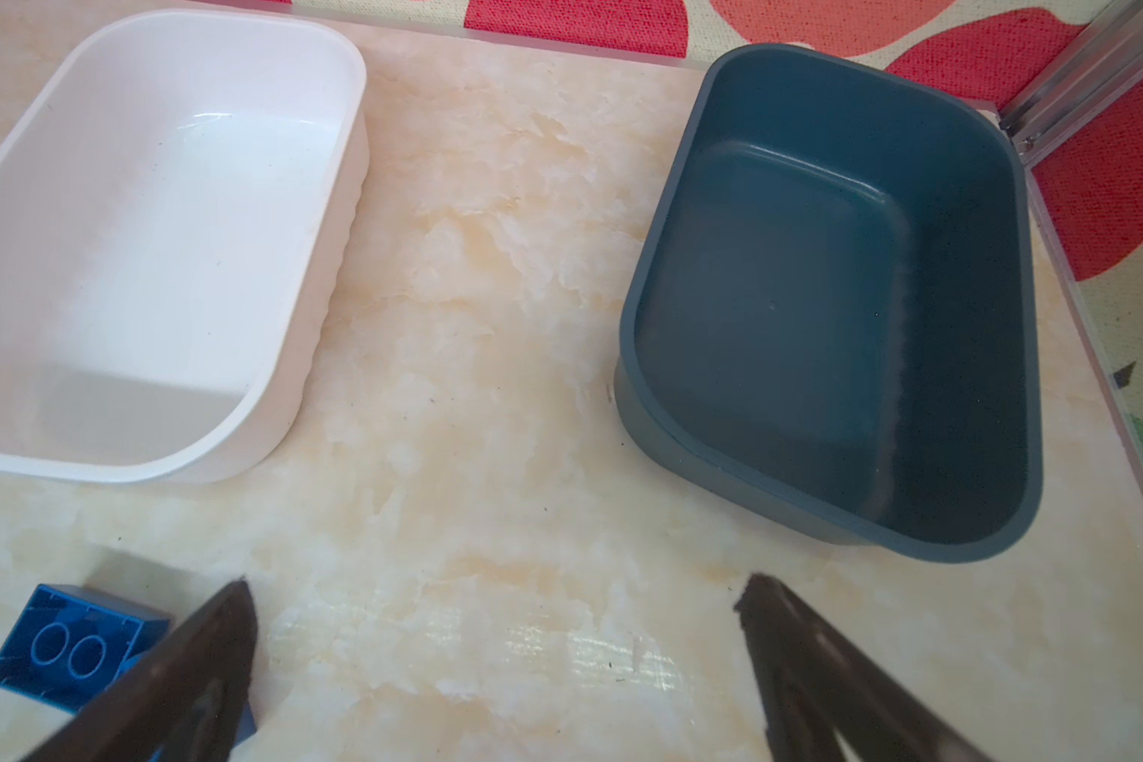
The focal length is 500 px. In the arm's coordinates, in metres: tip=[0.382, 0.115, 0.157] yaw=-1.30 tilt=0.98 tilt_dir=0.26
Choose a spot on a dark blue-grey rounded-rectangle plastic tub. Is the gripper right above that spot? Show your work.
Dark blue-grey rounded-rectangle plastic tub: at (824, 382)
Going straight down, the gripper lands at: (486, 615)
Offset right in the picture ≈ 0.179 m
Offset up in the picture ≈ 0.102 m
Picture right, in the arm's axes = (cos(yaw), sin(yaw)) = (cos(-1.30), sin(-1.30)) = (0.267, -0.964)
Picture up, in the arm's axes = (-sin(yaw), cos(yaw)) = (0.964, 0.267)
Move = offset right * picture right + offset up * picture up = 0.179 * (0.267, -0.964) + 0.102 * (0.964, 0.267) = (0.146, -0.145) m
New position = tip + move = (0.382, 0.115) + (0.146, -0.145) = (0.528, -0.030) m
Distance to move = sqrt(0.146^2 + (-0.145)^2) = 0.206 m
Lined up (within 0.02 m)? 0.206 >= 0.02, so no
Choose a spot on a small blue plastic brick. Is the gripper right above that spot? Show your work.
Small blue plastic brick: at (80, 632)
Going straight down, the gripper lands at: (486, 615)
Offset right in the picture ≈ -0.159 m
Offset up in the picture ≈ -0.005 m
Picture right, in the arm's axes = (cos(yaw), sin(yaw)) = (cos(-1.30), sin(-1.30)) = (0.267, -0.964)
Picture up, in the arm's axes = (-sin(yaw), cos(yaw)) = (0.964, 0.267)
Move = offset right * picture right + offset up * picture up = -0.159 * (0.267, -0.964) + (-0.005) * (0.964, 0.267) = (-0.047, 0.152) m
New position = tip + move = (0.382, 0.115) + (-0.047, 0.152) = (0.335, 0.267) m
Distance to move = sqrt((-0.047)^2 + 0.152^2) = 0.159 m
Lined up (within 0.02 m)? 0.159 >= 0.02, so no
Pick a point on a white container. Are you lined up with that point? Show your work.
White container: at (99, 326)
Going straight down, the gripper lands at: (486, 615)
Offset right in the picture ≈ -0.209 m
Offset up in the picture ≈ 0.127 m
Picture right, in the arm's axes = (cos(yaw), sin(yaw)) = (cos(-1.30), sin(-1.30)) = (0.267, -0.964)
Picture up, in the arm's axes = (-sin(yaw), cos(yaw)) = (0.964, 0.267)
Move = offset right * picture right + offset up * picture up = -0.209 * (0.267, -0.964) + 0.127 * (0.964, 0.267) = (0.067, 0.235) m
New position = tip + move = (0.382, 0.115) + (0.067, 0.235) = (0.449, 0.350) m
Distance to move = sqrt(0.067^2 + 0.235^2) = 0.244 m
Lined up (within 0.02 m)? 0.244 >= 0.02, so no
